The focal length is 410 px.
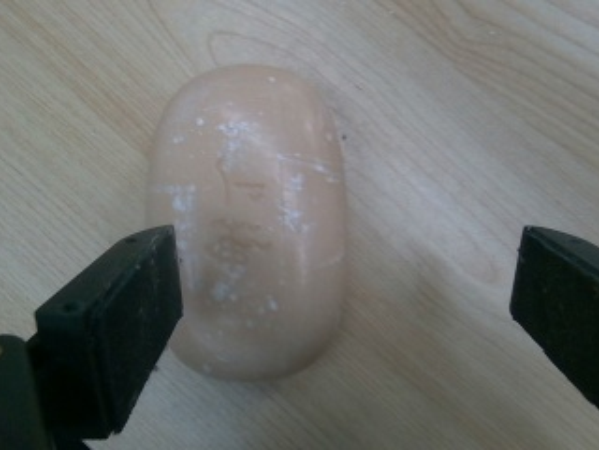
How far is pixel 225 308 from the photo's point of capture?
0.10 meters

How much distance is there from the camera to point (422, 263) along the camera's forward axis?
129mm

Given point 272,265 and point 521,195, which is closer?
point 272,265

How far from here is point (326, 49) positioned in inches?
5.45

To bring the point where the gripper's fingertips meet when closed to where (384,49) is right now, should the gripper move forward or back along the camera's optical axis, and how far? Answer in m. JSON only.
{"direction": "forward", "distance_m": 0.025}

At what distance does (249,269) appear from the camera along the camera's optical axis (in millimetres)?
105

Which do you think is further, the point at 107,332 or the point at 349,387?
the point at 349,387

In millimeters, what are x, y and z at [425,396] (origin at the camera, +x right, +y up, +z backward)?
(39, -53, -124)

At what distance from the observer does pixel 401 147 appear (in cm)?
13.3

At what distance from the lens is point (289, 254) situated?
106mm

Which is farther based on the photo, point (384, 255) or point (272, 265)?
point (384, 255)

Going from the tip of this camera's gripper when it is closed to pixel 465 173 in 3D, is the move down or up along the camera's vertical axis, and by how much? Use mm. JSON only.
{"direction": "up", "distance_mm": 23}

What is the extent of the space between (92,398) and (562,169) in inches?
5.56

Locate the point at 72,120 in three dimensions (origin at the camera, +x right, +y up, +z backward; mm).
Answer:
(-78, 36, -142)

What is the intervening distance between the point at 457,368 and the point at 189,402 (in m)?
0.09

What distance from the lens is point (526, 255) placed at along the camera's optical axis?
8.8 cm

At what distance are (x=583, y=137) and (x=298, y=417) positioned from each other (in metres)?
0.13

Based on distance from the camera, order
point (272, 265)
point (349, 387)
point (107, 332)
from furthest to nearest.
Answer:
point (349, 387), point (272, 265), point (107, 332)

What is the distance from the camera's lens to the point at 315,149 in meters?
0.11

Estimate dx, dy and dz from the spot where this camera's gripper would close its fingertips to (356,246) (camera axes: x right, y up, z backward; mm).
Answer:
(6, -1, -19)

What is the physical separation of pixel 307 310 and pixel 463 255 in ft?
0.18

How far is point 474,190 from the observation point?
0.426 feet

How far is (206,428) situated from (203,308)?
0.158 ft

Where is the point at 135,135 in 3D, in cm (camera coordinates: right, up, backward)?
(-5.6, 3.0, -14.0)

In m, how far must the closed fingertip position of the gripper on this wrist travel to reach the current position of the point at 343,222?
0.007

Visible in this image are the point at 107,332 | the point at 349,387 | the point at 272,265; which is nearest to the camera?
the point at 107,332
